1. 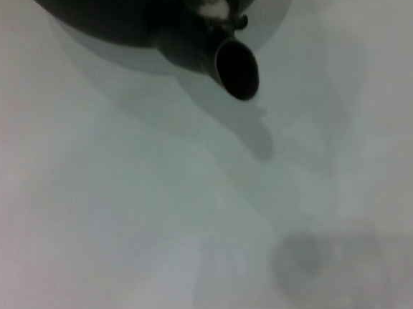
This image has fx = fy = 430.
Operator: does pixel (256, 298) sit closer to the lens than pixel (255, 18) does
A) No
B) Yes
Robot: B) Yes
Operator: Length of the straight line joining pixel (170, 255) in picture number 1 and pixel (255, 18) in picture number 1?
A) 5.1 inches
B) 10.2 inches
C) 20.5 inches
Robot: A) 5.1 inches
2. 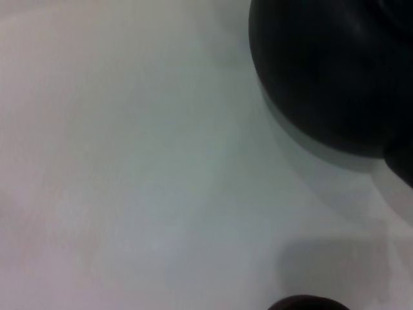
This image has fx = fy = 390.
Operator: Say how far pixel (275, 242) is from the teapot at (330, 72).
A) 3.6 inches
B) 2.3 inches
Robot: A) 3.6 inches
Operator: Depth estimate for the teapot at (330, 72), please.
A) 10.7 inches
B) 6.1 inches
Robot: B) 6.1 inches
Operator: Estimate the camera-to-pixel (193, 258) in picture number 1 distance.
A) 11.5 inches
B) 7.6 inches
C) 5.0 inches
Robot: B) 7.6 inches
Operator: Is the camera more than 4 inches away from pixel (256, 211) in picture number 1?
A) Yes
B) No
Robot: A) Yes
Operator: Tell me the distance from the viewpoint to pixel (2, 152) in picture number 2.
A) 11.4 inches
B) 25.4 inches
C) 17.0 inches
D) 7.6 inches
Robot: D) 7.6 inches
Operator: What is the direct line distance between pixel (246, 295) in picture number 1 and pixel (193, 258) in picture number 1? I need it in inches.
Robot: 1.1 inches.
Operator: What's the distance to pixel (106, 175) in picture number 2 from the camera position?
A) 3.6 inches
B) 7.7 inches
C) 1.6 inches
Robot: B) 7.7 inches
